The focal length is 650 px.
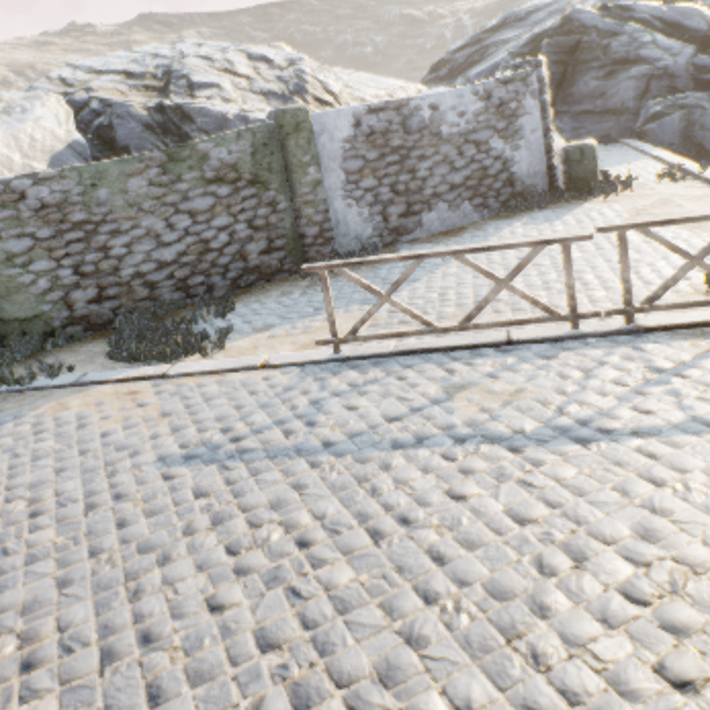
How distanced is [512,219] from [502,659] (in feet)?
36.7

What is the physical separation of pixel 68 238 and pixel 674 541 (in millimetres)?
10016

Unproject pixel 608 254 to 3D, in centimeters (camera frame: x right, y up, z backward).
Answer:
(401, 166, -1052)

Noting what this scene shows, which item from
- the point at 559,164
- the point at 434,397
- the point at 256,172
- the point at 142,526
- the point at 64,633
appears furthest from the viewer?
the point at 559,164

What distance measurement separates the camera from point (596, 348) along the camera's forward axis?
24.6 feet

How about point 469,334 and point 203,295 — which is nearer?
point 469,334

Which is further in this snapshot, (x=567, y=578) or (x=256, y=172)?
(x=256, y=172)

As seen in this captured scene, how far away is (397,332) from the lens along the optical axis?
8301 mm

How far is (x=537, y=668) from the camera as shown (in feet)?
13.1

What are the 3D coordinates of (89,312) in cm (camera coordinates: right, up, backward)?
(-478, 82, -1148)

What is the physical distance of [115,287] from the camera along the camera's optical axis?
11.6 metres

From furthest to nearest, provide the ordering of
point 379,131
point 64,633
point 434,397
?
point 379,131, point 434,397, point 64,633

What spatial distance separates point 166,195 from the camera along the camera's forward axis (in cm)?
1147

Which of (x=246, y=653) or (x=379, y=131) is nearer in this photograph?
(x=246, y=653)

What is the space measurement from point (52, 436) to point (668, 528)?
6493 mm

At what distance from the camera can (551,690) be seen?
385 cm

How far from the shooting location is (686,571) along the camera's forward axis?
443cm

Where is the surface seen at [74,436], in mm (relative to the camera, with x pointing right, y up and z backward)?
(-3308, -911, -7749)

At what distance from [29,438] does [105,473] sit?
1768mm

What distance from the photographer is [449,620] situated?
438cm

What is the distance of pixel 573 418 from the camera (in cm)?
627

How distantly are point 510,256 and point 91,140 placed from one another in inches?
424

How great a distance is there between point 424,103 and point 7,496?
10.5 meters
